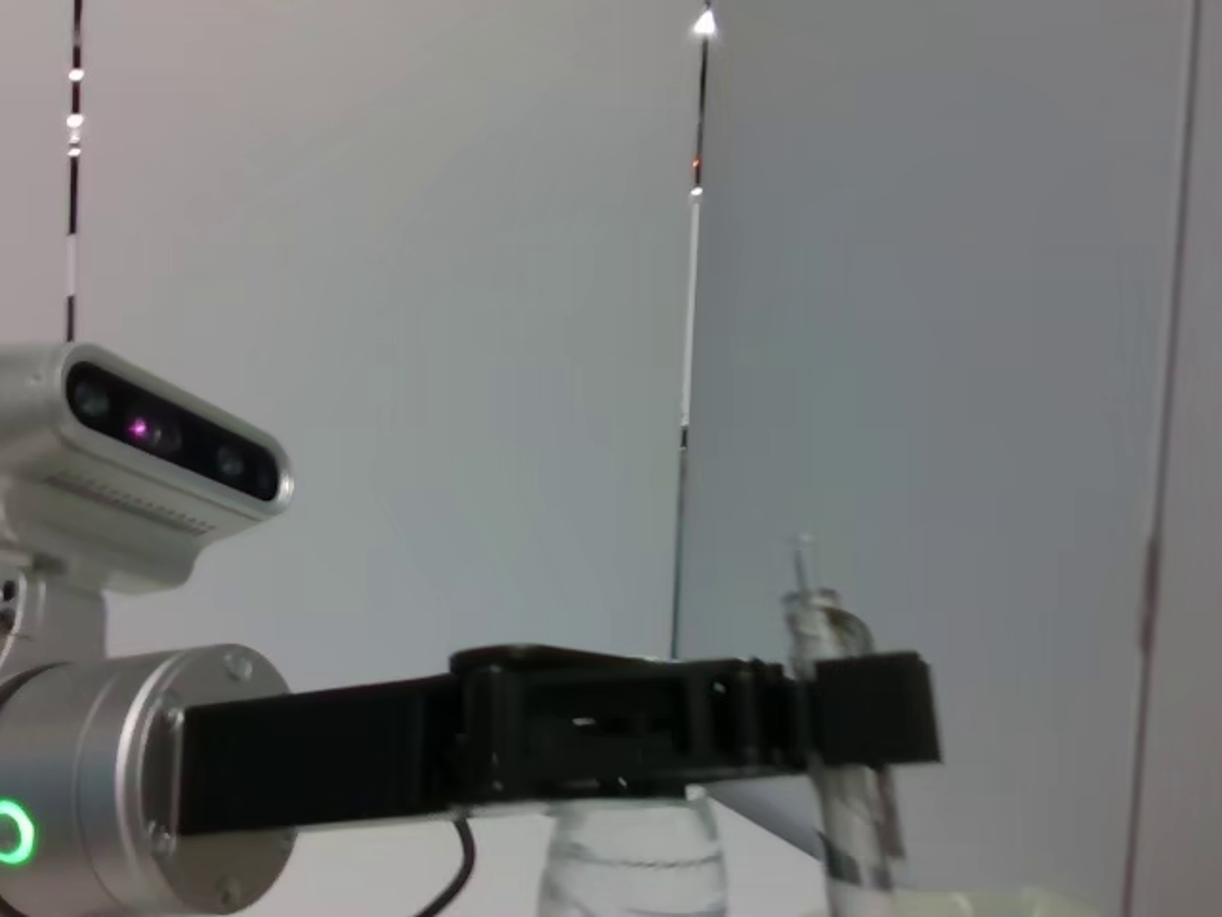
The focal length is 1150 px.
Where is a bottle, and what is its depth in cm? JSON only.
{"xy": [631, 870], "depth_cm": 34.0}
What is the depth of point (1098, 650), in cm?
51.2
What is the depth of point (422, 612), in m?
0.765
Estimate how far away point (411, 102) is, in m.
0.723
